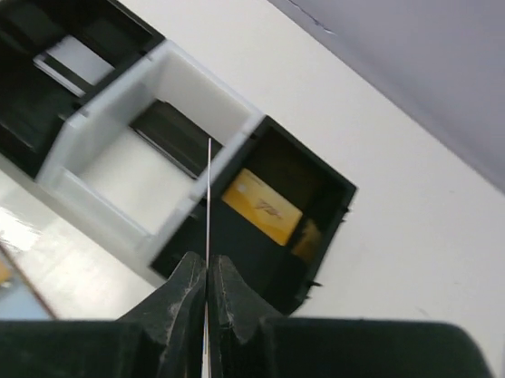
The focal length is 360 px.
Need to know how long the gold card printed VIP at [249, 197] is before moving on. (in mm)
87 mm
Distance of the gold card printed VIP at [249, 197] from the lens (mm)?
402 mm
